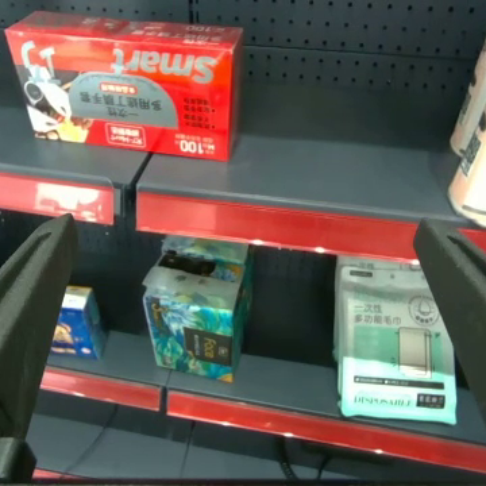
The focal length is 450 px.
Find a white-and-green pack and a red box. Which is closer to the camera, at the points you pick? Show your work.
White-and-green pack: at (394, 346), depth ≈ 68.7 cm
Red box: at (130, 83), depth ≈ 44.9 cm
Depths: 44.9 < 68.7
Closer: red box
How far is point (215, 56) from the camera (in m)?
0.419
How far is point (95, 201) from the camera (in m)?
0.455
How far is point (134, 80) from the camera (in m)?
0.447
